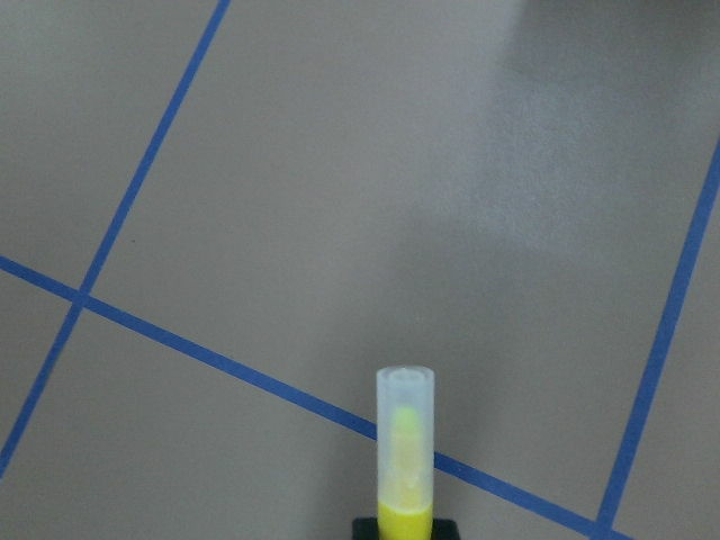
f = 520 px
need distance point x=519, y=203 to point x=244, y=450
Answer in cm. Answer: around 26.3 centimeters
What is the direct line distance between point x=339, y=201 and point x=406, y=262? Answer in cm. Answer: around 7.0 centimeters
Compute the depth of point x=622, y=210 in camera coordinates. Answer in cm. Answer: around 36.0 centimeters
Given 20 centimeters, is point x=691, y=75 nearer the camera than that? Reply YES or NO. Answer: NO
